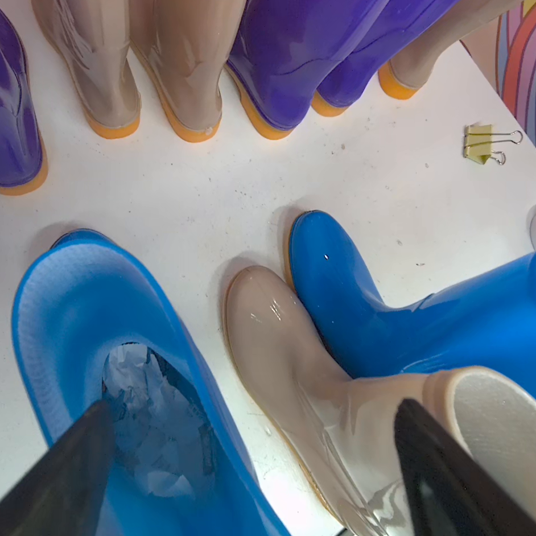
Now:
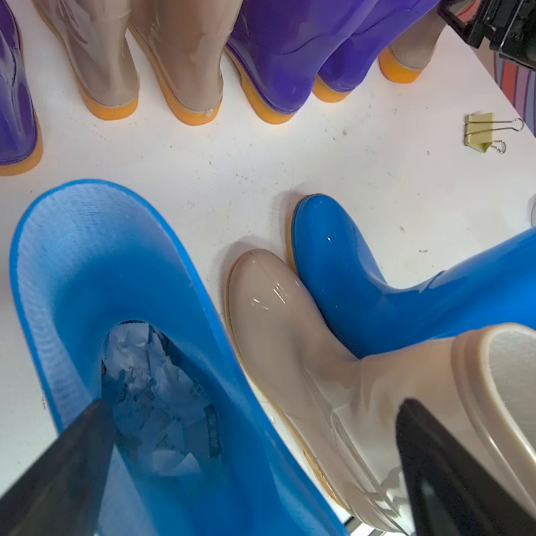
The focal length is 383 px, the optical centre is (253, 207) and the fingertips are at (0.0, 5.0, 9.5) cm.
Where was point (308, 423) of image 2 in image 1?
[302, 438]
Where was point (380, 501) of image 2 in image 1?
[369, 517]
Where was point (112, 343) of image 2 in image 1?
[112, 364]
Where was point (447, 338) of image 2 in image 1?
[424, 371]
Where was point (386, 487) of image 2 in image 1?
[372, 507]
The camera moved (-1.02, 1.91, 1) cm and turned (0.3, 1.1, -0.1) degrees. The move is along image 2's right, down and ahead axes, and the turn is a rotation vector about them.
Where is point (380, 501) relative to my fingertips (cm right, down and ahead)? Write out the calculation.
In image 1: (369, 517)
Lens distortion: small
Without the rotation = (369, 517) rotated by (-0.3, -1.1, 0.1) degrees = (361, 519)
Parallax in x = 361 − 380 = -19 px
Pixels from centre = 361 − 253 = 108 px
Depth = (focal length × move right − pixels from centre × move ahead) ÷ parallax = (383 × (-1.02) − 108 × 1) ÷ (-19) = (-390.66 − 108) ÷ (-19) = -498.66 ÷ (-19) = 26.2 cm
Right of the camera ≈ 8.8 cm
Down from the camera ≈ 18.9 cm
From the fingertips = (right, down, depth) − fingertips = (8.8, 18.9, 26.2) − (0.0, 5.0, 9.5) = (8.8, 13.9, 16.7) cm
If I closed now, would that point be between the fingertips? no
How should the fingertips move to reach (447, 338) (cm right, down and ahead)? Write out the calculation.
In image 1: (424, 371)
Lens distortion: small
Without the rotation = (424, 371) rotated by (-0.3, -1.1, 0.1) degrees = (415, 372)
Parallax in y = 372 − 338 = 34 px
Pixels from centre = 372 − 207 = 165 px
Depth = (focal length × move down − pixels from centre × move ahead) ÷ parallax = (383 × 1.91 − 165 × 1) ÷ 34 = (731.53 − 165) ÷ 34 = 566.53 ÷ 34 = 16.7 cm
Right of the camera ≈ 8.5 cm
Down from the camera ≈ 5.3 cm
From the fingertips = (right, down, depth) − fingertips = (8.5, 5.3, 16.7) − (0.0, 5.0, 9.5) = (8.5, 0.3, 7.2) cm
If I closed now, would that point be between the fingertips? no
